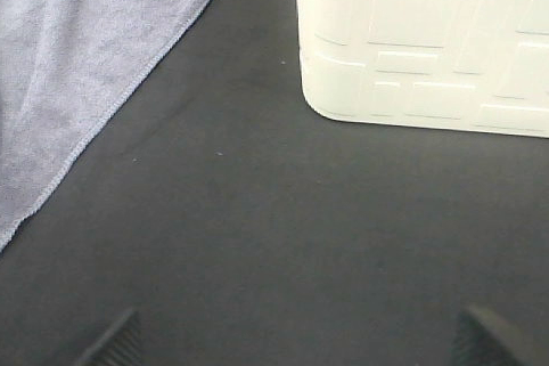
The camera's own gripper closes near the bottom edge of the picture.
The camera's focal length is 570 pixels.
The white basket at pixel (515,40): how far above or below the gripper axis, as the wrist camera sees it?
Up: 4.0 cm
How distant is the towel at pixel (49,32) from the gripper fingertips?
43.9 cm
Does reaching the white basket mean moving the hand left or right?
Right
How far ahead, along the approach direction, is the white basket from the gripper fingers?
24.4 cm
